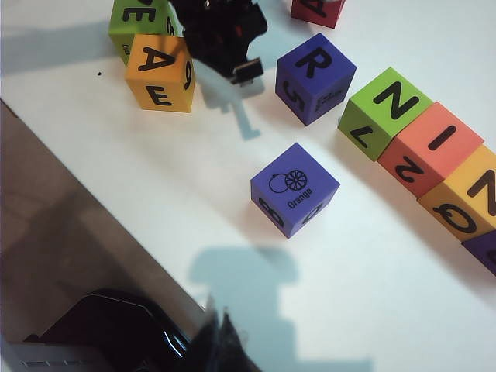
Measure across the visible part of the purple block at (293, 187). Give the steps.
Physical span ~ 6.4 cm
Opposite edges: (265, 213), (319, 164)
Span in pixels = sqrt((319 - 265)**2 + (213 - 164)**2) = 73 px
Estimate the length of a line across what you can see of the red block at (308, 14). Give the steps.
Physical span ~ 5.3 cm
Opposite edges: (291, 14), (339, 14)
Span in pixels = 339 - 291 = 48 px
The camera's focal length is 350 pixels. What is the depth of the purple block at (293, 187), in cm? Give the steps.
Distance from the camera = focal length * physical span / span in pixels = 350 * 6.4 / 73 = 30.7 cm
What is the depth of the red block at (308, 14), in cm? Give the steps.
Distance from the camera = focal length * physical span / span in pixels = 350 * 5.3 / 48 = 38.6 cm
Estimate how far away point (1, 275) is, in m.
1.052
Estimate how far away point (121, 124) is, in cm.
36.0
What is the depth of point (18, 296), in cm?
103.1
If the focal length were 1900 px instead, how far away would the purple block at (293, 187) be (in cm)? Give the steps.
Distance from the camera = focal length * physical span / span in pixels = 1900 * 6.4 / 73 = 166.6 cm
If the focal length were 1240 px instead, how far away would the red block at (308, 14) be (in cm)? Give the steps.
Distance from the camera = focal length * physical span / span in pixels = 1240 * 5.3 / 48 = 136.9 cm
